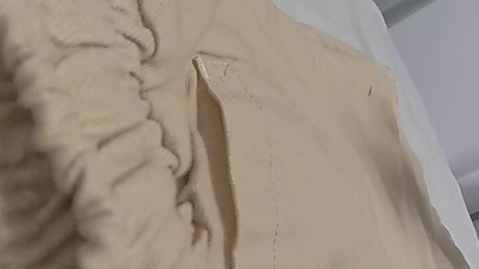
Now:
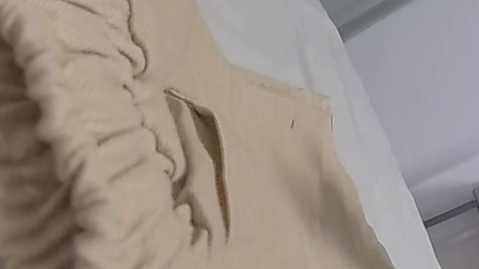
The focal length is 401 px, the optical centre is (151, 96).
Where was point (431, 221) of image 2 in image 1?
[475, 215]
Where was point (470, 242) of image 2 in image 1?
out of view
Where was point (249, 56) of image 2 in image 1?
[314, 19]
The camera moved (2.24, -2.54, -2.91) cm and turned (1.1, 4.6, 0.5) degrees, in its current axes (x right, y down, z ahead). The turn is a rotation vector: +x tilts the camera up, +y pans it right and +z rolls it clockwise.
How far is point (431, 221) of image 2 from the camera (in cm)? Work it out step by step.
Same point in image 1: (475, 215)
Lens distortion: too large to triangulate
Depth by eye ~ 199.4 cm
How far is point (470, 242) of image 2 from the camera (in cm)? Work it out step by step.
Same point in image 1: out of view, so can't triangulate
Depth by eye ~ 189.9 cm
